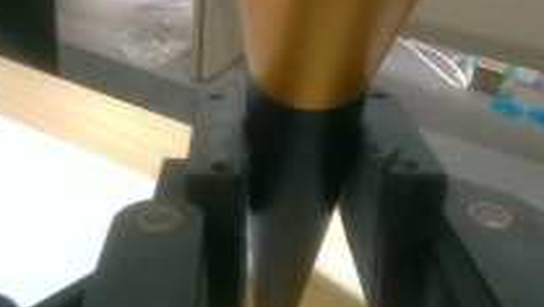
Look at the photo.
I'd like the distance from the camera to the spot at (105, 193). ~0.371 m.
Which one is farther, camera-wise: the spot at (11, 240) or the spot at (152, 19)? The spot at (152, 19).
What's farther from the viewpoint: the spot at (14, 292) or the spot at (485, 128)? The spot at (485, 128).
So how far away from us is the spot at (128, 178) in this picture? ~0.387 m.
